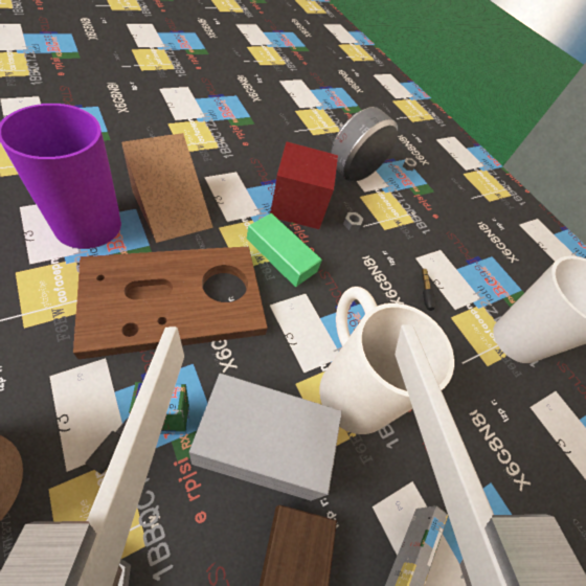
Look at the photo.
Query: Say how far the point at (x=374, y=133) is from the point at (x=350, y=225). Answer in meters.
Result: 0.106 m
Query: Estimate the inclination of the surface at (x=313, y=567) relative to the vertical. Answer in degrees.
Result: 90°
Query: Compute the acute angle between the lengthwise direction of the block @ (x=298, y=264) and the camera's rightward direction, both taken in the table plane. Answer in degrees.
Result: 46°
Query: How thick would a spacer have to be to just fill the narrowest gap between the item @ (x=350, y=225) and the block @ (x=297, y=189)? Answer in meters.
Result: 0.027 m
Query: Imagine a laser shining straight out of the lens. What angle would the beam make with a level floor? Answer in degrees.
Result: 55°
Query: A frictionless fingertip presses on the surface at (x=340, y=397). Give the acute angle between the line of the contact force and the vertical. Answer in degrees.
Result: 90°
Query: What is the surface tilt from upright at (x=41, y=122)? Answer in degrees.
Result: 1°
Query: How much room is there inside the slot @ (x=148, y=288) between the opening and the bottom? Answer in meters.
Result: 0.010 m
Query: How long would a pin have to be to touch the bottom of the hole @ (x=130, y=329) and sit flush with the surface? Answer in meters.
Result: 0.010 m
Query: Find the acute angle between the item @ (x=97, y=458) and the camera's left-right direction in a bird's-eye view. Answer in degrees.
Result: 60°
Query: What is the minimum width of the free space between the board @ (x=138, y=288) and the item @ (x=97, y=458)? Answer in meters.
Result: 0.056 m
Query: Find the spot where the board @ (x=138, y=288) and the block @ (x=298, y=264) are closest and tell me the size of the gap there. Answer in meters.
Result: 0.011 m
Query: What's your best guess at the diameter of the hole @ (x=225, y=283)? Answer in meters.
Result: 0.043 m
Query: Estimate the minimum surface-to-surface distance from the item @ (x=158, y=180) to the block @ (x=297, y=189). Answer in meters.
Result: 0.065 m
